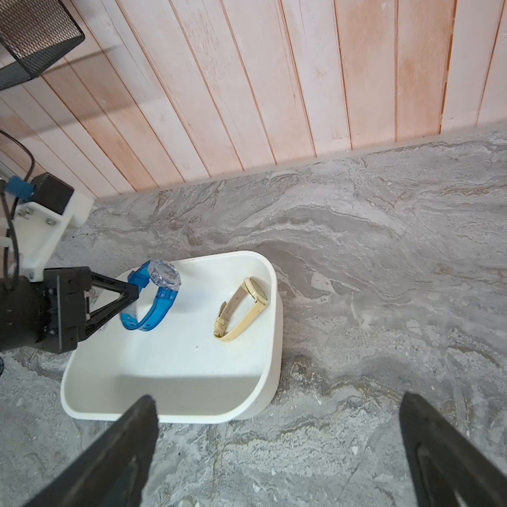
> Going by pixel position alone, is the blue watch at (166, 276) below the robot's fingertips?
No.
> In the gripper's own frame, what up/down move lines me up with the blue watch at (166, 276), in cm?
Move 8.6 centimetres down.
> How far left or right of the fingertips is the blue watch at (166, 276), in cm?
About 13.8 centimetres left.
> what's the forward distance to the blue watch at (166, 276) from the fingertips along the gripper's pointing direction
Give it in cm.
About 22.1 centimetres.
